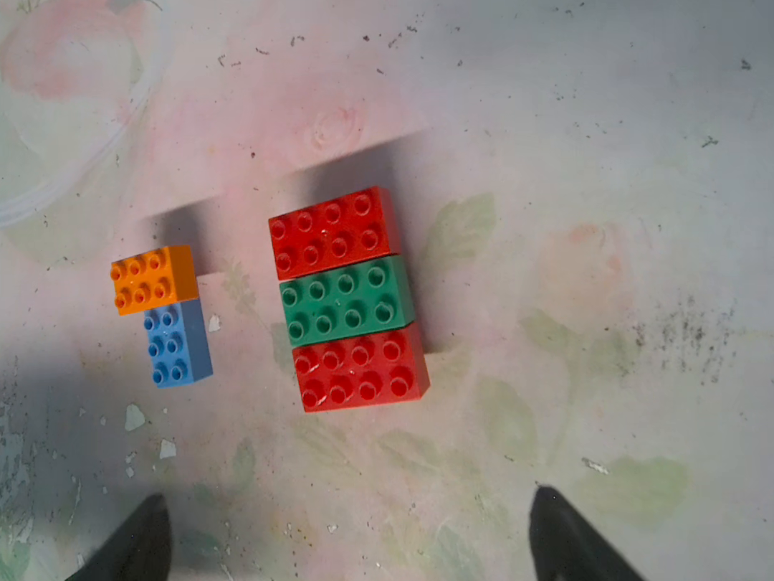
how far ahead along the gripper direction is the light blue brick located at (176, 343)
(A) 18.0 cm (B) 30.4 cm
(A) 18.0 cm
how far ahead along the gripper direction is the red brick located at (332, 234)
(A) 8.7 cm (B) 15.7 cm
(B) 15.7 cm
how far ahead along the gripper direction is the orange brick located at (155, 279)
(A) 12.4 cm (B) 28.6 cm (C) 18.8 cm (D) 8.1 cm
(C) 18.8 cm
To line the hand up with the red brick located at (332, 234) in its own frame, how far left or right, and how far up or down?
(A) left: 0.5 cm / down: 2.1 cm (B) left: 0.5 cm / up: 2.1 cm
(A) left: 0.5 cm / down: 2.1 cm
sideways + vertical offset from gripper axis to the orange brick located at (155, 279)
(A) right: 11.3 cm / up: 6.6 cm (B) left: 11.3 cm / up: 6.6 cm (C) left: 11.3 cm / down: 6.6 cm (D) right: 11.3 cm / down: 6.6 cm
(C) left: 11.3 cm / down: 6.6 cm
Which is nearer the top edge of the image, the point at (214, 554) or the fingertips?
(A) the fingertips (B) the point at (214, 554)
(A) the fingertips
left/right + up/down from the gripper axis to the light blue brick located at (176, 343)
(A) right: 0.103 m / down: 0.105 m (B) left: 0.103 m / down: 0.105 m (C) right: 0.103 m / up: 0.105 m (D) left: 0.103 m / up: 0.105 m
(B) left: 0.103 m / down: 0.105 m
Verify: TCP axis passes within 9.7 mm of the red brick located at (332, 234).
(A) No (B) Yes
(A) No
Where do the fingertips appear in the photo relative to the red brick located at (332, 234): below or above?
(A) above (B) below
(B) below
